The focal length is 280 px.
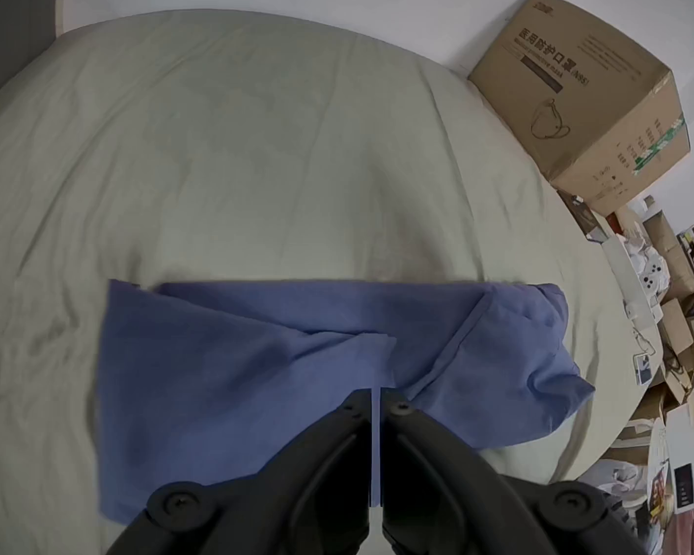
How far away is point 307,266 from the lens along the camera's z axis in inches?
9.13

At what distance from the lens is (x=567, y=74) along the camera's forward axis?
1.556 feet

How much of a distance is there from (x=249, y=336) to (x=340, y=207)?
157 millimetres

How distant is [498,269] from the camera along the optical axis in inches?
12.58

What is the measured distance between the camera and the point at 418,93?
52.0cm

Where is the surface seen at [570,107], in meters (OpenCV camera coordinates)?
(0.591, -0.470, 0.494)

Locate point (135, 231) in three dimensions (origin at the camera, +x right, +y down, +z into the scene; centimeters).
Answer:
(-17.9, -3.7, 19.2)

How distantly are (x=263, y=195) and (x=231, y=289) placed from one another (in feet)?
0.334

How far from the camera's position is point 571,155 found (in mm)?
521

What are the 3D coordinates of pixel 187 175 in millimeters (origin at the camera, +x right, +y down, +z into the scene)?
(-155, -97, 233)

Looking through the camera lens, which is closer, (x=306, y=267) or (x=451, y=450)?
(x=451, y=450)

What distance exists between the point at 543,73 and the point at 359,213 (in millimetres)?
837

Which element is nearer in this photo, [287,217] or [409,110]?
[287,217]

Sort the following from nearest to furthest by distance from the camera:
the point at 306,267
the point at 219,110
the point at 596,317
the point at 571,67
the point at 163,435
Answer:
the point at 163,435, the point at 306,267, the point at 219,110, the point at 596,317, the point at 571,67

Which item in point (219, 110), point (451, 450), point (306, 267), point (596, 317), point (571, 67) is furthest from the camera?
point (571, 67)

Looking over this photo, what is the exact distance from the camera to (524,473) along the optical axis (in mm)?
202

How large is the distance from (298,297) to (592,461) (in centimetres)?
45.7

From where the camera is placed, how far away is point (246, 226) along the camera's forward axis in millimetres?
229

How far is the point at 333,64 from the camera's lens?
1.509 feet

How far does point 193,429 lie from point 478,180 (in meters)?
0.482

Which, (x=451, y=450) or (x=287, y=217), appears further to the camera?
(x=287, y=217)

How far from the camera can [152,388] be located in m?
0.145

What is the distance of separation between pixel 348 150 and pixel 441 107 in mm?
361
